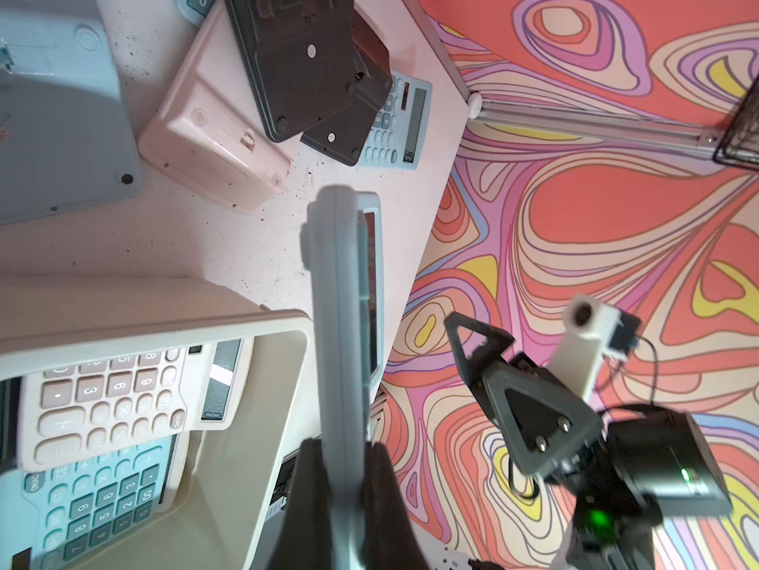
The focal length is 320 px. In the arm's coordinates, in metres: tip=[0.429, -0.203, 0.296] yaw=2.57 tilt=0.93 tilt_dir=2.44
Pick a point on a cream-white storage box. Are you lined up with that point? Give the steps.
Cream-white storage box: pixel (108, 335)
Where the gripper would land if lowered straight down: (68, 223)
Error right in the picture ≈ -0.025 m (as if seen from straight overhead; perspective puts the point's pixel right of the landing spot)
Error up in the picture ≈ -0.009 m
Picture right, in the arm's axes = (cos(yaw), sin(yaw)) = (cos(2.57), sin(2.57)) = (-0.841, 0.541)
Picture up, in the arm's axes = (-sin(yaw), cos(yaw)) = (-0.541, -0.841)
Move = error right × picture right + error up × picture up = -0.025 × (-0.841, 0.541) + (-0.009) × (-0.541, -0.841) = (0.026, -0.006) m
Target = tip + move = (0.429, -0.203) + (0.026, -0.006) = (0.455, -0.209) m
Length of the move = √(0.026² + (-0.006)²) = 0.027 m
Lined up (within 0.02 m)? 0.027 ≥ 0.02, so no
